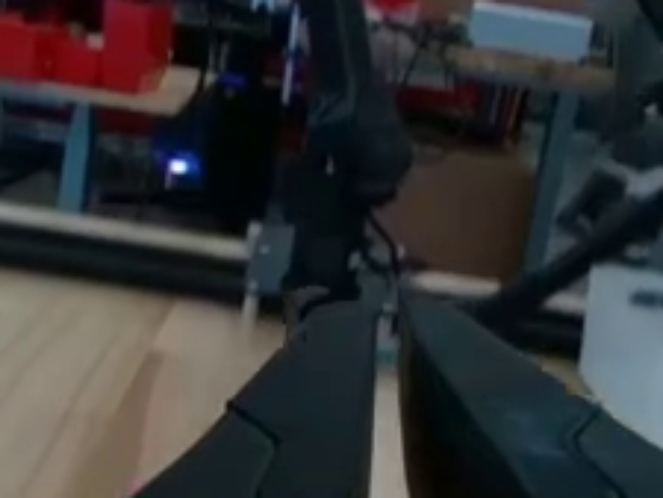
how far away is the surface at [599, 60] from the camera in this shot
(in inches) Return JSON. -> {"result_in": 94.9}
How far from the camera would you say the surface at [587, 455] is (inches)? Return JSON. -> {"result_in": 2.8}
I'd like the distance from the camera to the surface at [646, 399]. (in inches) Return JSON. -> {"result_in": 24.4}
